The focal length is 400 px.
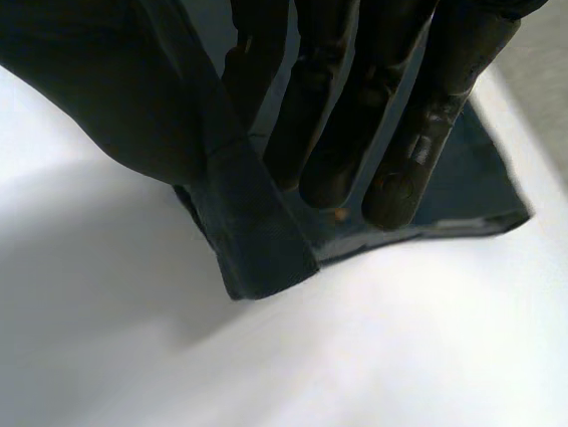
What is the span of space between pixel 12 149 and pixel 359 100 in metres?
0.146

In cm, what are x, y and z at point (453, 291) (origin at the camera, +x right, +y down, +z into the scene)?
(12.9, 6.0, 30.7)

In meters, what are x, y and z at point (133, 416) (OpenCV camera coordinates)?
(-0.061, 0.082, 0.156)

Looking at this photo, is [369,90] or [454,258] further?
[454,258]

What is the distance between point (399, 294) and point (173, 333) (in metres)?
0.160

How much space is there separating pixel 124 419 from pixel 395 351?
0.541 ft

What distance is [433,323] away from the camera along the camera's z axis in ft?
0.918

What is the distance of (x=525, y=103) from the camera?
0.596 meters

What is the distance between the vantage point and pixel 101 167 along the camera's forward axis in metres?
0.183

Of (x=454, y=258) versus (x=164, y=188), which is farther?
(x=454, y=258)

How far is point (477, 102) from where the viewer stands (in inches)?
20.38

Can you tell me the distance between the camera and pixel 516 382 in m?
0.313

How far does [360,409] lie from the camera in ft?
0.715

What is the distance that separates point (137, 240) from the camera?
18.0 cm

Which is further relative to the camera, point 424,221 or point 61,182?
point 424,221

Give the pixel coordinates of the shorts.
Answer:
(252, 235)

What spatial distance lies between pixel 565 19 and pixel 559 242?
299 mm

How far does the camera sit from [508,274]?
0.371m
